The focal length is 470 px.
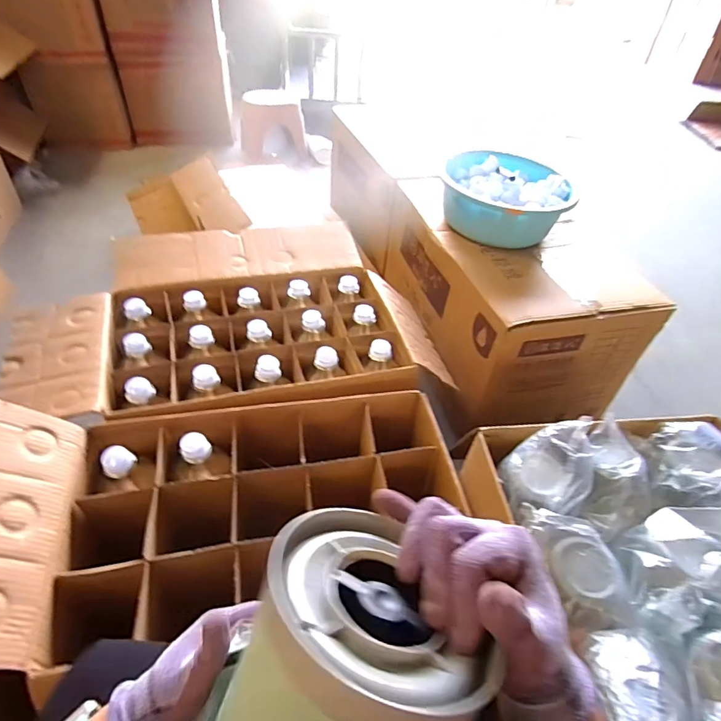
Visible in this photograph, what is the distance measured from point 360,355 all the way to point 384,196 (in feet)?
2.59

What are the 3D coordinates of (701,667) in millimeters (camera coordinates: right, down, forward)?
(401, 361, 549)

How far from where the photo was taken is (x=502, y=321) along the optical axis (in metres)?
0.99

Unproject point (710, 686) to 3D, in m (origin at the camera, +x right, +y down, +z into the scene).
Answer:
(0.401, 0.374, 0.537)

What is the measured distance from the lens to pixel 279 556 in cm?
26.8

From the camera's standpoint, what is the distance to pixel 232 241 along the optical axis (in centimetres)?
117.0

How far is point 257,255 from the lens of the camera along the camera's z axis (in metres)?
1.16

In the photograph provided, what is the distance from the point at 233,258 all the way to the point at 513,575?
3.353ft

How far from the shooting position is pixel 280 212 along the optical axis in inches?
73.22

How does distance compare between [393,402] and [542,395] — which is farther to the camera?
[542,395]

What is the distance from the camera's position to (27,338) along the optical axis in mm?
924

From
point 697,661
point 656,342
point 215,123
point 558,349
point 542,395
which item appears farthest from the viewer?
point 215,123

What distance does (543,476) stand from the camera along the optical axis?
690 mm

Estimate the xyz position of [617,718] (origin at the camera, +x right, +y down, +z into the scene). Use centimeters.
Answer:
(26.6, 37.0, 48.5)

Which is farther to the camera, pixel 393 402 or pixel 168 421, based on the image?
pixel 393 402

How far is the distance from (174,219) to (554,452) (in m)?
1.61

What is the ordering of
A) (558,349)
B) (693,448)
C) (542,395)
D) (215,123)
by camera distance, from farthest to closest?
1. (215,123)
2. (542,395)
3. (558,349)
4. (693,448)

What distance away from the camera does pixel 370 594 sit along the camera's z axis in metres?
0.28

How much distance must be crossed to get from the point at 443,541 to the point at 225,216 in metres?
1.62

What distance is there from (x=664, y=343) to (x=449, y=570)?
188.5 cm

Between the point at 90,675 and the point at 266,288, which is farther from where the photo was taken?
the point at 266,288

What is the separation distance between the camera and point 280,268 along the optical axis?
45.56 inches

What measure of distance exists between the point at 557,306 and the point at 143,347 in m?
0.86
